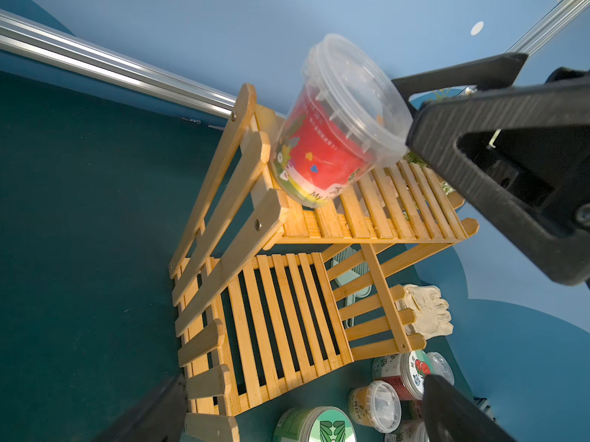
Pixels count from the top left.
1. Let me know the depth of the shelf at column 384, row 202.
1) 5.9 inches
2) 8.8 inches
2)
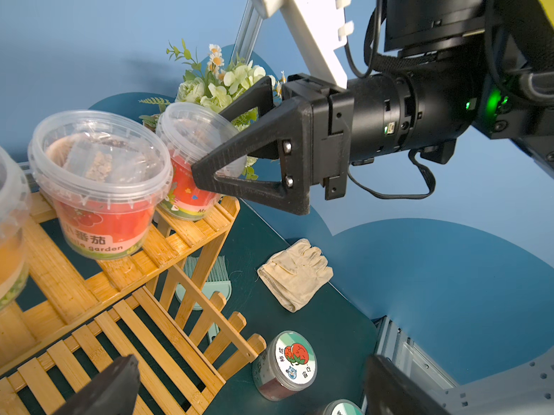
2. Let me know the depth of the shelf at column 136, row 260.
1) 6.3 inches
2) 3.7 inches
1)
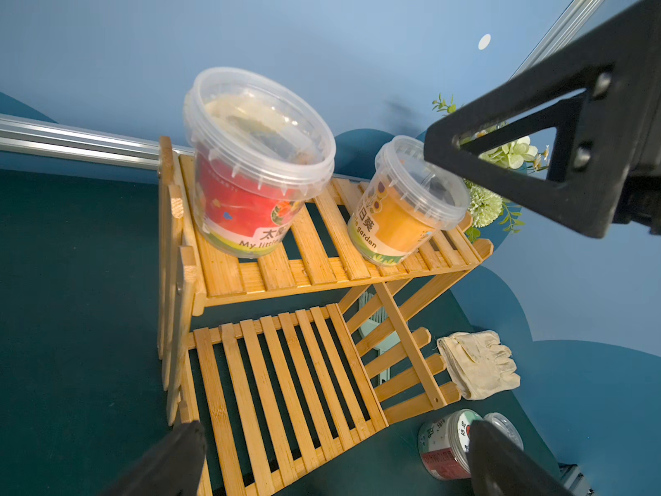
3. Let me know the depth of the seed container at column 403, row 206.
1) 3.8 inches
2) 6.3 inches
3) 2.2 inches
2)
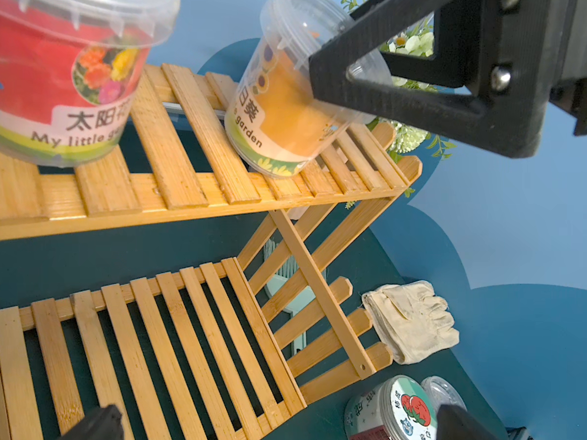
4. Let me know the depth of pixel column 98, row 149.
1) 4.9 inches
2) 1.4 inches
3) 9.2 inches
4) 2.6 inches
1)
